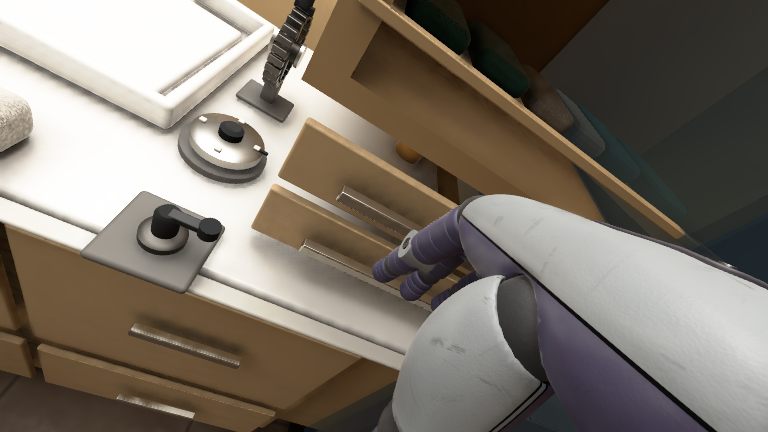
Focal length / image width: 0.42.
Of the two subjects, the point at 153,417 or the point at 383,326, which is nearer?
the point at 383,326

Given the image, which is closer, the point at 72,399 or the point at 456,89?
the point at 456,89

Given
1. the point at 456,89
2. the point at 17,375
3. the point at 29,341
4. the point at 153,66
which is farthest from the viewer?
the point at 17,375

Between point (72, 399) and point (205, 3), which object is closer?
point (205, 3)

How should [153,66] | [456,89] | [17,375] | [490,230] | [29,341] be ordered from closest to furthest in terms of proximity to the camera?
[490,230], [456,89], [153,66], [29,341], [17,375]

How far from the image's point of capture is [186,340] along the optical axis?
559 mm

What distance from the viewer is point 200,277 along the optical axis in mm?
412

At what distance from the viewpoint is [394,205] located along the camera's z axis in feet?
1.367

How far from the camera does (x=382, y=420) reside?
10.1cm

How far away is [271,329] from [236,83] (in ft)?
1.608

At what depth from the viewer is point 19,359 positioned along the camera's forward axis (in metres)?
0.745

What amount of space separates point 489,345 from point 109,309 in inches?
26.66

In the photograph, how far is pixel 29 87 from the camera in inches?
17.33

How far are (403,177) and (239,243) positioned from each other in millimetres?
254

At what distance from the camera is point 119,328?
0.590 meters

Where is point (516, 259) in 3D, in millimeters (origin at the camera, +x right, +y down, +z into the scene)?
(34, 11, 85)

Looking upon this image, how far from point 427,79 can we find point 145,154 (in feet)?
1.344

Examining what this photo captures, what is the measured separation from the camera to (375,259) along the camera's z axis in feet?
1.608

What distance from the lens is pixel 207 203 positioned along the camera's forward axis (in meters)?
0.482

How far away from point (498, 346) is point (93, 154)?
54.9 cm

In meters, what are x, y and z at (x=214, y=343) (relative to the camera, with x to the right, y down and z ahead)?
(-0.301, 0.226, 0.596)

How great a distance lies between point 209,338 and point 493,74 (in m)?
0.712

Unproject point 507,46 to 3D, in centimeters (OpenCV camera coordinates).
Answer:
(28.6, -39.2, 77.6)
